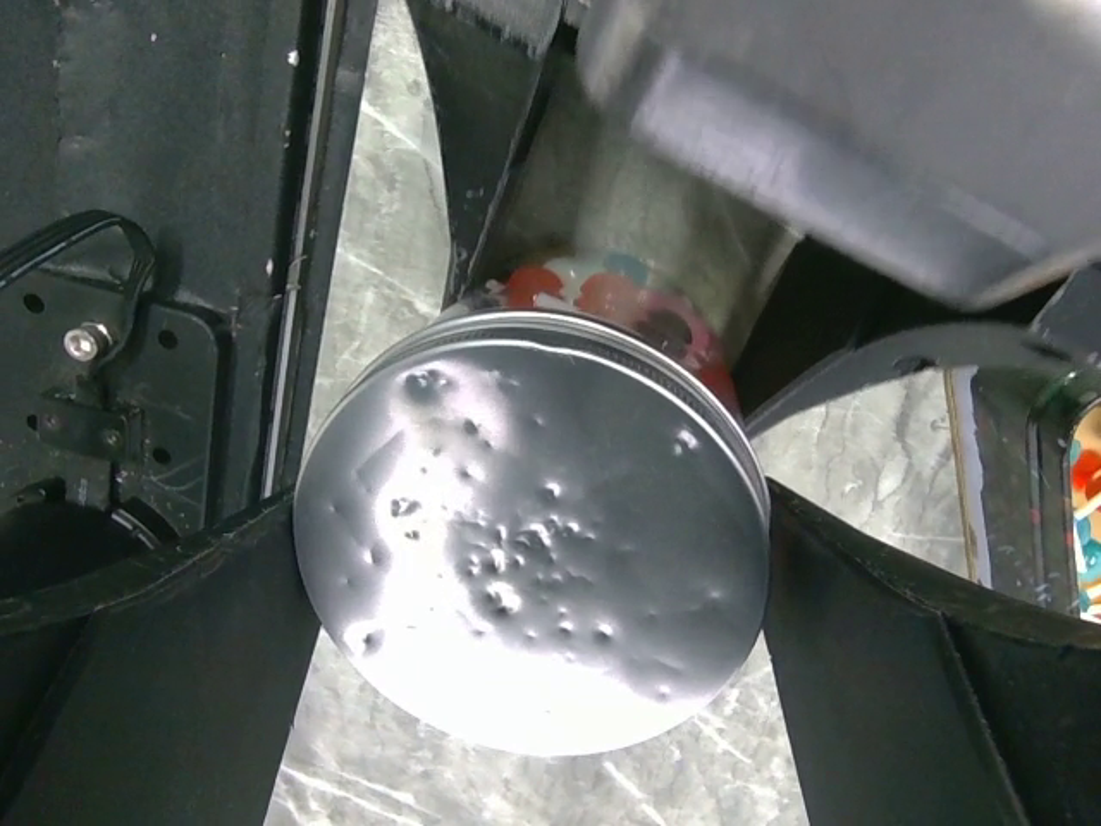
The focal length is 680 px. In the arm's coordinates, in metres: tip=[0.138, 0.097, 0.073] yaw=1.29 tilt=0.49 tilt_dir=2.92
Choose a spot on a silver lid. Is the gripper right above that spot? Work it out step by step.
Silver lid: pixel (534, 506)
Where the gripper would land: (539, 493)
Gap right in the image ~ 0.002 m
Gap up in the image ~ 0.016 m
Image right, in the arm's axes = (cos(yaw), sin(yaw)) = (cos(1.29), sin(1.29)) = (0.277, 0.961)
Image up, in the arm's axes = (-sin(yaw), cos(yaw)) = (-0.961, 0.277)
Move = gap right * image right + gap up * image up = 0.002 * (0.277, 0.961) + 0.016 * (-0.961, 0.277) = (-0.015, 0.006) m
Goal = tip + move = (0.138, 0.097) + (-0.015, 0.006) = (0.123, 0.103) m
Length of the move = sqrt((-0.015)**2 + 0.006**2) = 0.016 m
Lined up (within 0.02 m)? 0.016 < 0.02, so yes
